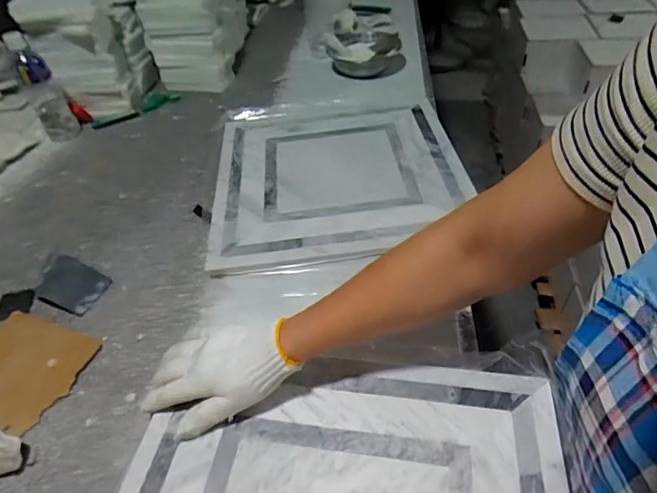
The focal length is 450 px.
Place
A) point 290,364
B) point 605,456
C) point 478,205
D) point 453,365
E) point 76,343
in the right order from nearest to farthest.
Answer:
1. point 605,456
2. point 478,205
3. point 290,364
4. point 453,365
5. point 76,343

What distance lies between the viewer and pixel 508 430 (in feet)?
1.420

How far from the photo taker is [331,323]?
1.405 ft

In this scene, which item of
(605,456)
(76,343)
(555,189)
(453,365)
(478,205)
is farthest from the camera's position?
(76,343)

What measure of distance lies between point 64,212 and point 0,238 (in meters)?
0.105

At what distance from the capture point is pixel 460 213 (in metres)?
0.393

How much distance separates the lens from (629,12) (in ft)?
6.128

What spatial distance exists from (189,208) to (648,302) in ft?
2.255

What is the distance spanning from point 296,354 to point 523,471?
228mm

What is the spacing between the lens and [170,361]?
0.492 meters

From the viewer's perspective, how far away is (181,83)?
116.4 cm

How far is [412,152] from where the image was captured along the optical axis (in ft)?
2.583

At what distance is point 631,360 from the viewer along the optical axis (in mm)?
216

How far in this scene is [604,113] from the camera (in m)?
0.263

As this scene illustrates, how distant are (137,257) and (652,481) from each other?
66.8cm

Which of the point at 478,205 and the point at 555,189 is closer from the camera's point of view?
the point at 555,189

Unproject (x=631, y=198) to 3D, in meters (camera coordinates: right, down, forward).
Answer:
(0.163, -0.026, 0.244)

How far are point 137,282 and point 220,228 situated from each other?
0.459 feet

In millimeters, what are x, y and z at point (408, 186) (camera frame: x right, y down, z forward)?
(126, -96, 722)

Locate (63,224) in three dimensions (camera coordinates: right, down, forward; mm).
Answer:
(-448, -37, 767)

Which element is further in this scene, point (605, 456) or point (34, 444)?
point (34, 444)

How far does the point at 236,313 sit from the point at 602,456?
17.44 inches
